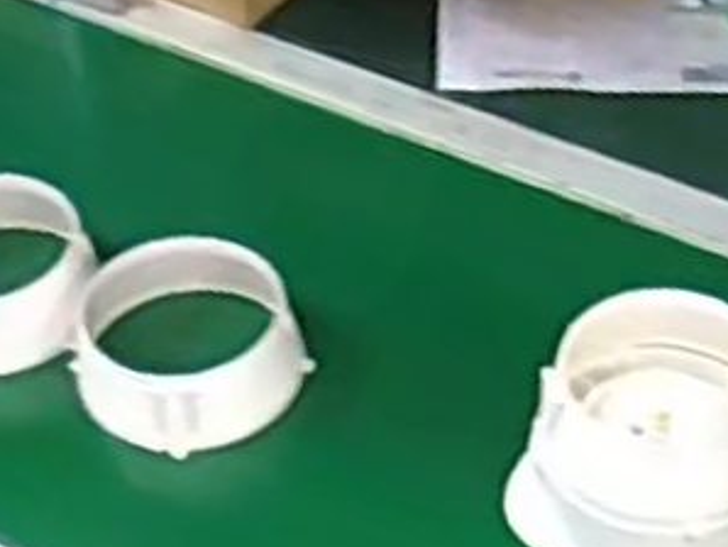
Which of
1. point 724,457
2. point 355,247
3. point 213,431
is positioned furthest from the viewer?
point 355,247

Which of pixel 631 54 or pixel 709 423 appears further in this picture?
pixel 631 54

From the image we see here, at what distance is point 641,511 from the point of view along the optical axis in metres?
0.816

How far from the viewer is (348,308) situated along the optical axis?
1075 mm

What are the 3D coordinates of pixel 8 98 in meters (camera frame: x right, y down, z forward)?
(-0.240, -0.117, 1.157)

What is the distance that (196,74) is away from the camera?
116.3 cm

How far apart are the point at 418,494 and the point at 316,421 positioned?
0.081m

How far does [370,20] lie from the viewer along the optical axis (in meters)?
1.188

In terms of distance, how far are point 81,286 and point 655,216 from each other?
366mm

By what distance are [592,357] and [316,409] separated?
0.276 metres

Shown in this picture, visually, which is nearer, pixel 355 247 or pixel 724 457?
pixel 724 457

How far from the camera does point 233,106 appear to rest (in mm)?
1136

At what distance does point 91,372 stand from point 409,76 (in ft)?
1.123

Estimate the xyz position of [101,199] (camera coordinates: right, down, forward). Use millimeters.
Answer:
(-169, -47, 1091)

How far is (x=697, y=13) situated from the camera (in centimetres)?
116.7

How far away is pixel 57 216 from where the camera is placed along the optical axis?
988mm

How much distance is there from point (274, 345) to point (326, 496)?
0.165 m

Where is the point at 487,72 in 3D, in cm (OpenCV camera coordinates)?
(8.3, -13.4, 111.5)

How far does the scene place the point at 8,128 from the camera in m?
1.140

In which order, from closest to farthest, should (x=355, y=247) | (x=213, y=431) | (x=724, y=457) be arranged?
1. (x=724, y=457)
2. (x=213, y=431)
3. (x=355, y=247)

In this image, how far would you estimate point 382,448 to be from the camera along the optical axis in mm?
1055

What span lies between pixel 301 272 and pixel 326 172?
0.068 metres

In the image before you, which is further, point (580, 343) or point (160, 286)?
point (160, 286)
